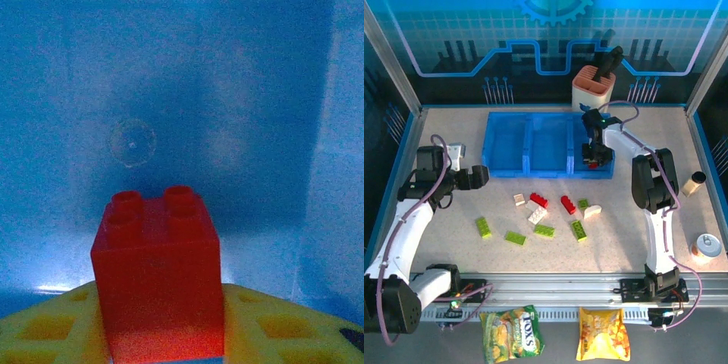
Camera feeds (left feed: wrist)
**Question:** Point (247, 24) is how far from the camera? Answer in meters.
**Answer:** 0.095 meters

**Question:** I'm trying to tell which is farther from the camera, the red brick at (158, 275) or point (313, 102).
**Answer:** Point (313, 102)

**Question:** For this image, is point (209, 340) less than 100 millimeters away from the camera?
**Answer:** Yes

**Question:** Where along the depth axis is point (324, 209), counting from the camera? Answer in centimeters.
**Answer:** 10.0 centimeters

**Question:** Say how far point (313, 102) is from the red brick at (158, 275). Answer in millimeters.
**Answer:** 74 millimeters

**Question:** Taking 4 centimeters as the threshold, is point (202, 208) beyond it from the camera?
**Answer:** Yes

